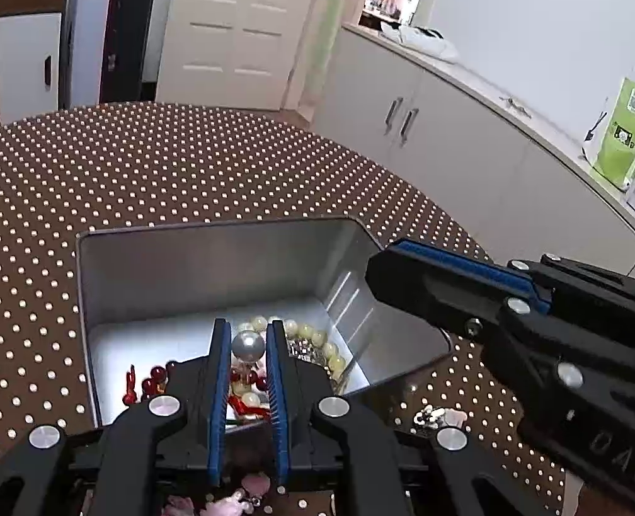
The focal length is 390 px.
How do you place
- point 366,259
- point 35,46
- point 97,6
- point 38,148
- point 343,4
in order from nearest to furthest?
point 366,259, point 38,148, point 35,46, point 97,6, point 343,4

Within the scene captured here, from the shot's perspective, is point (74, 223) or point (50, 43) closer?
point (74, 223)

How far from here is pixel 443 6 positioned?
1.323m

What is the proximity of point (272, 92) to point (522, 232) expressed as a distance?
1877 mm

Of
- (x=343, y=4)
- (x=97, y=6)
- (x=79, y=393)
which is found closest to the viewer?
(x=79, y=393)

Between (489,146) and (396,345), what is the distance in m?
0.859

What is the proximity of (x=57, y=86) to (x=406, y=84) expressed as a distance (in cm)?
124.9

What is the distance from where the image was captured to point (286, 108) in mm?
2412

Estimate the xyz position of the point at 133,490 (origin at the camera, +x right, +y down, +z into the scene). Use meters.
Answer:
(-0.029, 0.040, 0.051)

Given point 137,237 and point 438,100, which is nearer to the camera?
point 137,237

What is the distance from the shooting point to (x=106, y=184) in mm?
263

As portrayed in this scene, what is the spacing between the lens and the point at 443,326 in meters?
0.107

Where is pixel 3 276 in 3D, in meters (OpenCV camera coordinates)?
(-0.181, 0.014, 0.171)

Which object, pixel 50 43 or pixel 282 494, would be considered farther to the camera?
pixel 50 43

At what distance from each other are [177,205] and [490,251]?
0.867 metres

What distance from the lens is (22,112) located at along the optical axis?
1079 mm

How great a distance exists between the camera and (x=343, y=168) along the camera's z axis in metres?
0.405

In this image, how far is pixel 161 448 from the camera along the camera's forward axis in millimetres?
67

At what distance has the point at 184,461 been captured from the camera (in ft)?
0.214

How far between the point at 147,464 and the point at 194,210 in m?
0.237

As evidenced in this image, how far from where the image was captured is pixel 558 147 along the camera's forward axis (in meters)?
0.758

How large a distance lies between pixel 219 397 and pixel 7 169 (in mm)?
289

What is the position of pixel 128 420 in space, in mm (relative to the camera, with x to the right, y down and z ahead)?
(-38, 35, 68)
